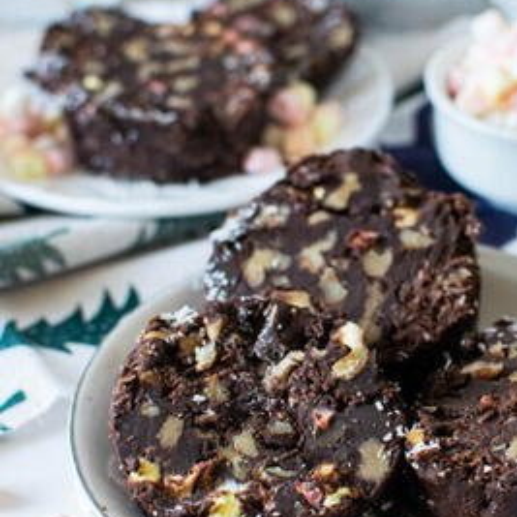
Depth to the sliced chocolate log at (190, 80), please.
0.802 m

